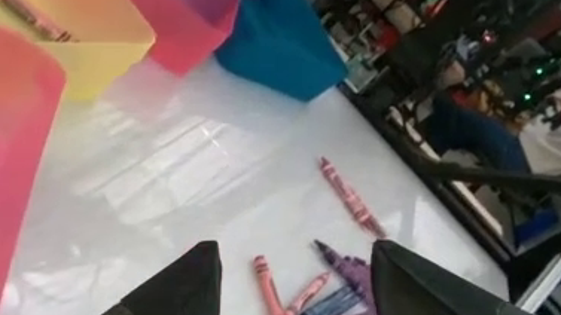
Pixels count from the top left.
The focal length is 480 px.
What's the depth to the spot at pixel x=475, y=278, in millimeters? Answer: About 740 mm.
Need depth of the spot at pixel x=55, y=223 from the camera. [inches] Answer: About 11.3 in.
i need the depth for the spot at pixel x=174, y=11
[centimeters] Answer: About 45.2 cm.
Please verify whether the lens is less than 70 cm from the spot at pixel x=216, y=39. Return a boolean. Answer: True
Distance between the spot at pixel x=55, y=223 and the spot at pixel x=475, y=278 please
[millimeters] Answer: About 643 mm.
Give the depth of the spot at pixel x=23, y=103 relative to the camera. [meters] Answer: About 0.286 m.
